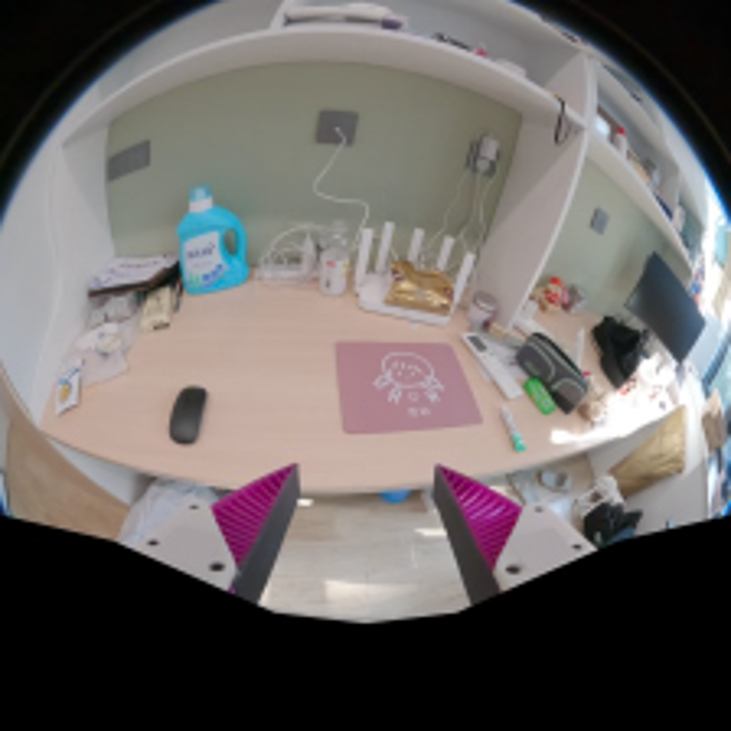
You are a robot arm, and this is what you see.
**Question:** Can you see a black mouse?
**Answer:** yes

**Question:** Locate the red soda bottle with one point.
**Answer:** There isn't a red soda bottle in this view.

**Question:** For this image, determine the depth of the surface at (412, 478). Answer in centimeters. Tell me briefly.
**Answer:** 40.9 cm or so.

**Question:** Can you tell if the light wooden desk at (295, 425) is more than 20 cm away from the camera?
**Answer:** yes

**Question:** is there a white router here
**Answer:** yes

